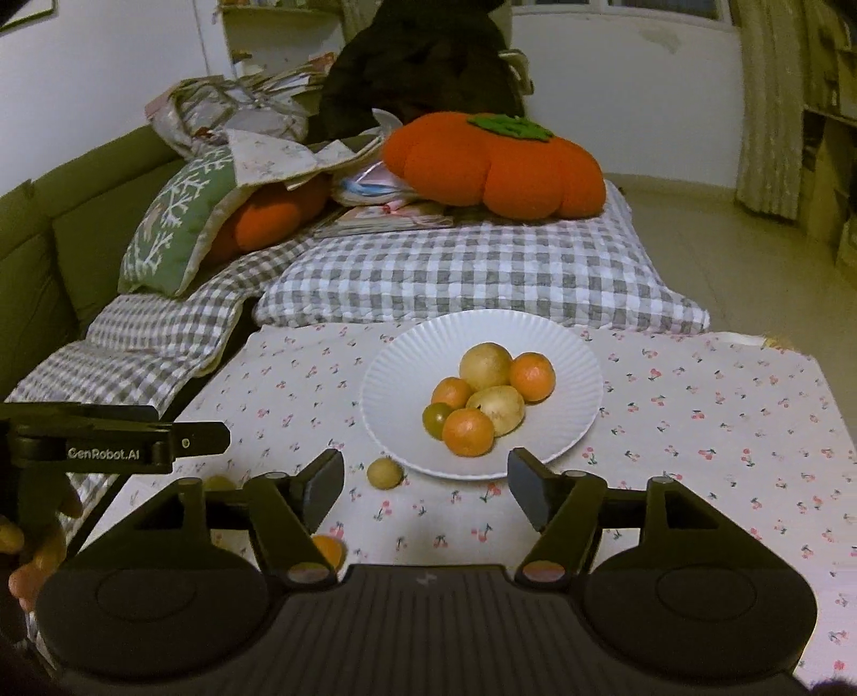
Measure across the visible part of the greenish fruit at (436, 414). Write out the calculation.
Physical size ≈ 2.9 cm
Endpoints: (429, 434), (441, 402)
Apparent size = √((441 - 429)² + (434 - 402)²) = 34 px
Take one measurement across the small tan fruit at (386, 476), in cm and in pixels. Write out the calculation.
Physical size ≈ 2.8 cm
Endpoints: (372, 462), (396, 486)
Apparent size = √((396 - 372)² + (486 - 462)²) = 34 px
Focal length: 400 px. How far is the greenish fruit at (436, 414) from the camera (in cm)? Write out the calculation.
Depth = focal length × physical size / apparent size = 400 × 2.9 / 34 = 34.1 cm
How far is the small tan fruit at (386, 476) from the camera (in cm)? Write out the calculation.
Depth = focal length × physical size / apparent size = 400 × 2.8 / 34 = 32.9 cm
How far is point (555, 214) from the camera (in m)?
0.541
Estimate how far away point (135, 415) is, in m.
0.208
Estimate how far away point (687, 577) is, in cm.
4.7
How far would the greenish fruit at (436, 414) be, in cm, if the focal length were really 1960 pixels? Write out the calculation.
Depth = focal length × physical size / apparent size = 1960 × 2.9 / 34 = 167.2 cm
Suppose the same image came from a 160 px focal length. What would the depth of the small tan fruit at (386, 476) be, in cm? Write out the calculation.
Depth = focal length × physical size / apparent size = 160 × 2.8 / 34 = 13.2 cm
